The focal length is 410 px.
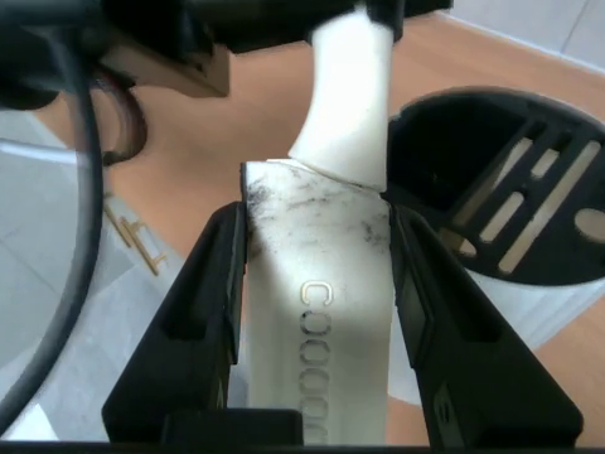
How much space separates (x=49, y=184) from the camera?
96.2cm

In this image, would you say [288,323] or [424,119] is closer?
[288,323]

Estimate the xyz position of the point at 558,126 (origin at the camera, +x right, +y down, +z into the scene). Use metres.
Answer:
(0.150, -0.059, 0.249)

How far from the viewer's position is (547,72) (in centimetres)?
66.0

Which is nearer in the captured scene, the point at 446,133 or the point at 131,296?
the point at 446,133

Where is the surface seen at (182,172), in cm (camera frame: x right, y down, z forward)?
(-16.3, -7.4, 55.4)

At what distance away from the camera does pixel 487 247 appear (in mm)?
209

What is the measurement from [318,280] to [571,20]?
2.192ft

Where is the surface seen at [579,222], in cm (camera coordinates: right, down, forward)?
(14.2, -0.2, 21.9)

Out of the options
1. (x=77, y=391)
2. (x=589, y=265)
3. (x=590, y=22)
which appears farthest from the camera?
(x=77, y=391)

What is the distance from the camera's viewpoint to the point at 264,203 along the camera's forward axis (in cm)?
13.1

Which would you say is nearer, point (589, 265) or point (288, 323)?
point (288, 323)

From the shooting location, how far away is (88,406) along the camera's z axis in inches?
46.50

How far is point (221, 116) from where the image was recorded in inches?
24.84

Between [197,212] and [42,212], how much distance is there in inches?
27.59

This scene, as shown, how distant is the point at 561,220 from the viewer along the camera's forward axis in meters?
0.220

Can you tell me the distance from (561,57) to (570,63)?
0.031 metres

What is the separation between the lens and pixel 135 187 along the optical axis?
54.0 centimetres

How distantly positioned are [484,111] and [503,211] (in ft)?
0.235

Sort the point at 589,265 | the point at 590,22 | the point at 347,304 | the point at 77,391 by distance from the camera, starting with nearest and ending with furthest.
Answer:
the point at 347,304 → the point at 589,265 → the point at 590,22 → the point at 77,391

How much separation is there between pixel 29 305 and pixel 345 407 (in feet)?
4.147

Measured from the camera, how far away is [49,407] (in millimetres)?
1189

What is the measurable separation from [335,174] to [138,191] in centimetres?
46.2
